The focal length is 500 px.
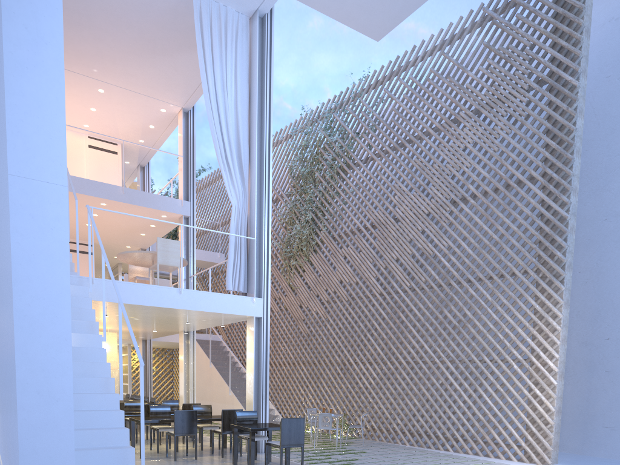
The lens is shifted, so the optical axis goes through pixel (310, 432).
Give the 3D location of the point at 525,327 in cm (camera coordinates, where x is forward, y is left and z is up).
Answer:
(441, -191, 93)

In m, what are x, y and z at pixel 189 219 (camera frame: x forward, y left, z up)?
(5.85, 1.41, 2.51)

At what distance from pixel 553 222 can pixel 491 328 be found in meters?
0.97

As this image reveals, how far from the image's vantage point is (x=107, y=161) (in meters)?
6.51

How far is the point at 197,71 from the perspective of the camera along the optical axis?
499 centimetres

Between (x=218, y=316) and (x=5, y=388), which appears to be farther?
(x=218, y=316)

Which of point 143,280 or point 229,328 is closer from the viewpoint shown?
point 143,280

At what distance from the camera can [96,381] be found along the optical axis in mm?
2914

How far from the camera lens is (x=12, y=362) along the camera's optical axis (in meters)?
2.00

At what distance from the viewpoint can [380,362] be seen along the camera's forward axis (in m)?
5.66

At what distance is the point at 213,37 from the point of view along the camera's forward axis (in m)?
4.07

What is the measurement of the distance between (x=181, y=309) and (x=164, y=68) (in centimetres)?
281

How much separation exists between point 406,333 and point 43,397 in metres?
4.13

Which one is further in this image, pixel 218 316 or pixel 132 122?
pixel 132 122

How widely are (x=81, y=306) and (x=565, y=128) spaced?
4.05 metres

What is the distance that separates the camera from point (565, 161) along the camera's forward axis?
13.5 ft

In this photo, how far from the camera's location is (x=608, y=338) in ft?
15.6

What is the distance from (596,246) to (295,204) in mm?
3744

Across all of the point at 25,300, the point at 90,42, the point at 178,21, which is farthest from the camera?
the point at 90,42

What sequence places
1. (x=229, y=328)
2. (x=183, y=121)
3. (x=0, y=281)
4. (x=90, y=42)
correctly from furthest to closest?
(x=229, y=328) → (x=183, y=121) → (x=90, y=42) → (x=0, y=281)

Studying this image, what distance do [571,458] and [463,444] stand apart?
1.03 metres

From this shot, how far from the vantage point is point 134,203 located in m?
5.49

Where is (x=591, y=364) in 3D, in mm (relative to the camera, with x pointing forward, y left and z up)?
(4908, -2777, 676)
